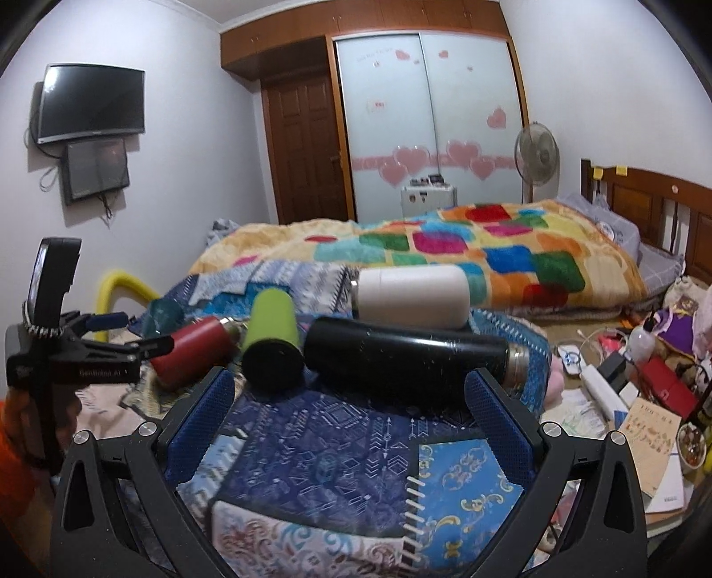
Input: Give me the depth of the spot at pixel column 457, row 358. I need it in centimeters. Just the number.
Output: 20.3
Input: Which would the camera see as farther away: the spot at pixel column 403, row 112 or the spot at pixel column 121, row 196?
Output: spot at pixel column 403, row 112
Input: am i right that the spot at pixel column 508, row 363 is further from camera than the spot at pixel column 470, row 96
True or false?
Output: False
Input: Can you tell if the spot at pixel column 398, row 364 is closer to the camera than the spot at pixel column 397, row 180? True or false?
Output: True
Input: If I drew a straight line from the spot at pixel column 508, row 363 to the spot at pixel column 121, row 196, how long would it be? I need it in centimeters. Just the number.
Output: 167.2
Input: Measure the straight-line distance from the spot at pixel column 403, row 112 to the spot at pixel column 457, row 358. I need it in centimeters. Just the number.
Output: 215.3
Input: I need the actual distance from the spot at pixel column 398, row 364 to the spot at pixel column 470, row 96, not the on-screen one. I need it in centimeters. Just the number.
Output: 228.4
